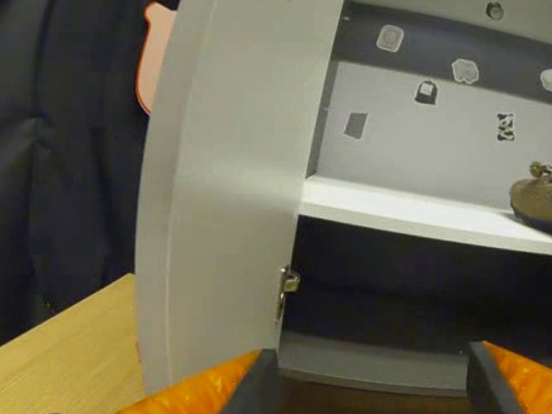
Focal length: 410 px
Between the point at (350,371) and the point at (388,32), how much farther out is the latter? No need to be exact. Reply in plain English. -> The gap is 147 millimetres.
camera to the point at (510,66) distance pls
No need to be exact. Reply in plain English. -> Around 513 millimetres.
From this vantage point, how far off is the wooden table seen at (71,366)? No need to be exact. Reply in plain English. -> 533 millimetres, roughly.
What depth does the camera see the point at (384,61) at? No need to be exact. Reply in plain English. -> I'd say 557 millimetres.
What's the length of the vector from the point at (510,66) to the wooden table seen at (71,366)? No need to be exact. Reply in plain English. -> The distance is about 869 millimetres.
Is the point at (315,291) at less than 1300 millimetres from the camera? (Y/N) -> Y
Tell me the distance from the camera to the point at (413,47). No need to be exact. Reply in plain English. -> The depth is 541 millimetres.
